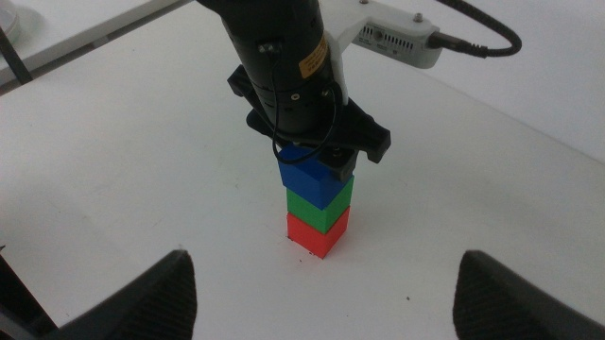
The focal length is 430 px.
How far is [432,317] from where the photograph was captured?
1.451 ft

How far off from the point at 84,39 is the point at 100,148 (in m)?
0.29

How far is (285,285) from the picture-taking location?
1.503 feet

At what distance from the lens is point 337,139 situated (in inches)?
12.04

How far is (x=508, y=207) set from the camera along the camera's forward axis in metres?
0.54

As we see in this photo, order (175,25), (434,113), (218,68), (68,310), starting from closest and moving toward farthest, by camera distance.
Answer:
(68,310) < (434,113) < (218,68) < (175,25)

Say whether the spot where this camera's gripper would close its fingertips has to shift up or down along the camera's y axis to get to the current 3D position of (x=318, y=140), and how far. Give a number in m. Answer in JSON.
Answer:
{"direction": "up", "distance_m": 0.055}

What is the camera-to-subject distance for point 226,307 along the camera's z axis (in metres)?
0.44

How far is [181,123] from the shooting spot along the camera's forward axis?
0.61 meters

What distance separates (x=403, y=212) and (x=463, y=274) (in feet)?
1.39

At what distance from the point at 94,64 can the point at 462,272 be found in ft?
2.32

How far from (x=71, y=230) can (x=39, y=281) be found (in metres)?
0.06

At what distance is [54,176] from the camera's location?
54.4 centimetres

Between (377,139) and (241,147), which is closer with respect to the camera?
(377,139)

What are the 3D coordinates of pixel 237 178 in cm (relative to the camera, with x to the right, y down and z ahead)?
(-7.5, 0.9, 54.8)

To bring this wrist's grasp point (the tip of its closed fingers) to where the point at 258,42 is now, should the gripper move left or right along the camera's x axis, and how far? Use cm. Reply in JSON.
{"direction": "left", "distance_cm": 2.7}

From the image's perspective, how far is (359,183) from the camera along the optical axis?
55.2 cm

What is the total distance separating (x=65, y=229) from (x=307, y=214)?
0.29 meters

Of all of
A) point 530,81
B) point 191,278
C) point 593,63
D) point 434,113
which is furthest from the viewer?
point 434,113

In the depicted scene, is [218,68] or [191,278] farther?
[218,68]

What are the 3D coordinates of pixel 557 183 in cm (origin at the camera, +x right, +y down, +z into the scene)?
(34.3, 1.5, 56.3)

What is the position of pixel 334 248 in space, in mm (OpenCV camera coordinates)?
(43, 88, 489)

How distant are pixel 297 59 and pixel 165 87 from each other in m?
0.47

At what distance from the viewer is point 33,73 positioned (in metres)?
0.71

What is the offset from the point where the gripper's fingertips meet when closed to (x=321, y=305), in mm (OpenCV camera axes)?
(19, 107, 327)

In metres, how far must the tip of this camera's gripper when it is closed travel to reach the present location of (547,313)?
0.06
